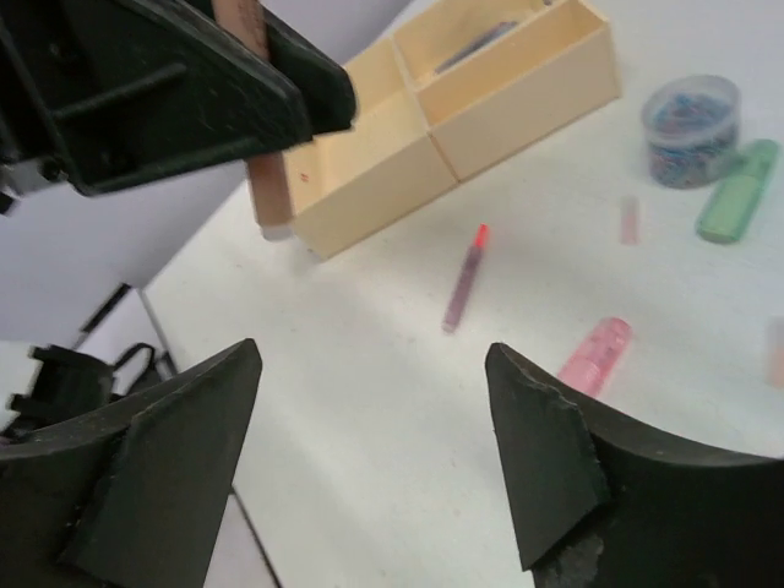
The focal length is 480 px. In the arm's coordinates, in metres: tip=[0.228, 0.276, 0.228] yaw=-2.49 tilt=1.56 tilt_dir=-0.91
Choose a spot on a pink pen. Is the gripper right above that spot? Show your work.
Pink pen: pixel (466, 276)
Where the gripper would land: (550, 511)
Gap right in the picture ~ -0.031 m
Gap up in the picture ~ 0.191 m
Picture right, in the arm's axes = (cos(yaw), sin(yaw)) = (cos(-2.49), sin(-2.49)) = (-0.795, -0.606)
Picture up, in the arm's axes = (-sin(yaw), cos(yaw)) = (0.606, -0.795)
Move = gap right * picture right + gap up * picture up = -0.031 * (-0.795, -0.606) + 0.191 * (0.606, -0.795) = (0.140, -0.133) m
Target = tip + move = (0.228, 0.276) + (0.140, -0.133) = (0.368, 0.143) m
Length of the move = sqrt(0.140**2 + (-0.133)**2) = 0.193 m
Lined up (within 0.02 m)? 0.193 >= 0.02, so no
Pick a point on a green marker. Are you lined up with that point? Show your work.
Green marker: pixel (735, 190)
Where the gripper would land: (550, 511)
Gap right in the picture ~ 0.168 m
Gap up in the picture ~ 0.180 m
Picture right, in the arm's axes = (cos(yaw), sin(yaw)) = (cos(-2.49), sin(-2.49)) = (-0.795, -0.606)
Picture up, in the arm's axes = (-sin(yaw), cos(yaw)) = (0.606, -0.795)
Move = gap right * picture right + gap up * picture up = 0.168 * (-0.795, -0.606) + 0.180 * (0.606, -0.795) = (-0.024, -0.245) m
Target = tip + move = (0.228, 0.276) + (-0.024, -0.245) = (0.204, 0.031) m
Length of the move = sqrt((-0.024)**2 + (-0.245)**2) = 0.246 m
Lined up (within 0.02 m)? 0.246 >= 0.02, so no
